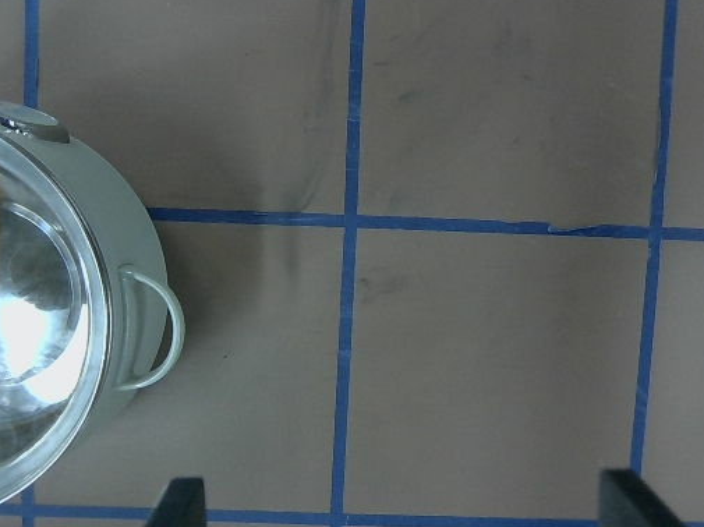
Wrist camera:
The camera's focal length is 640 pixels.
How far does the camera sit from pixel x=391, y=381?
509 mm.
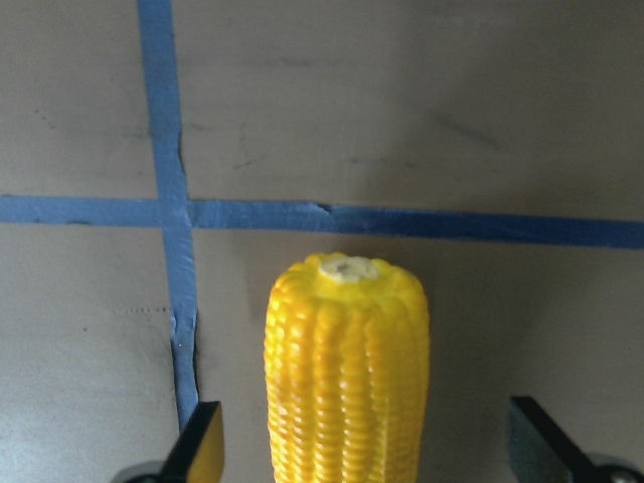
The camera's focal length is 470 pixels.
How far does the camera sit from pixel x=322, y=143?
150 mm.
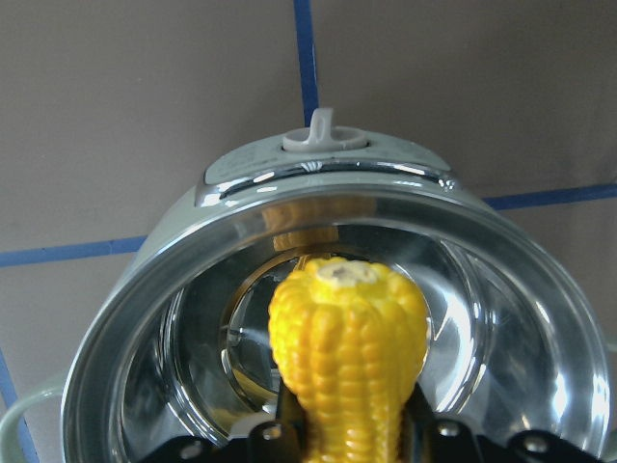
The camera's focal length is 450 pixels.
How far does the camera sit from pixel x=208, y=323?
254 mm.
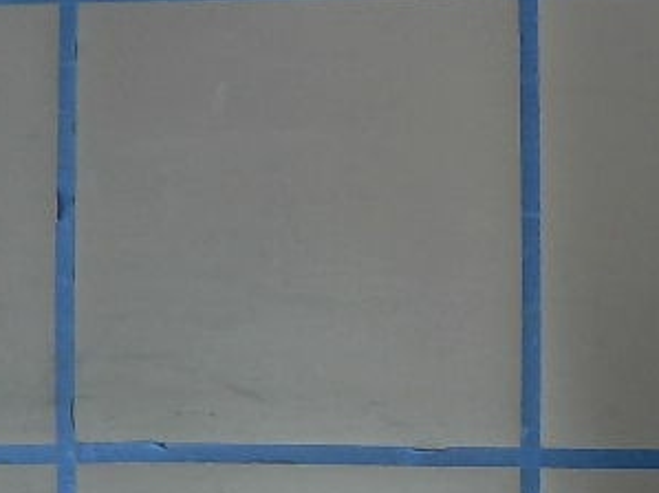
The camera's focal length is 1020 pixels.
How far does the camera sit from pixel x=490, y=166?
507 mm.
